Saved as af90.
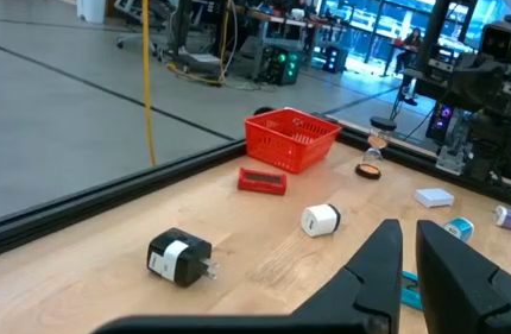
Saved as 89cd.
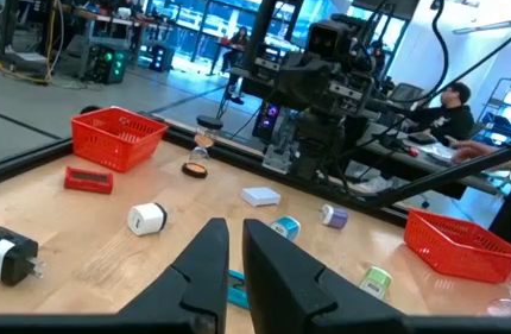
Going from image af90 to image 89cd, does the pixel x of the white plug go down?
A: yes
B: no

A

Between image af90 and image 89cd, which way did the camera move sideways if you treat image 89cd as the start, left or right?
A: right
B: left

B

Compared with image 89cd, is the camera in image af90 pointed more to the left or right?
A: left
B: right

A

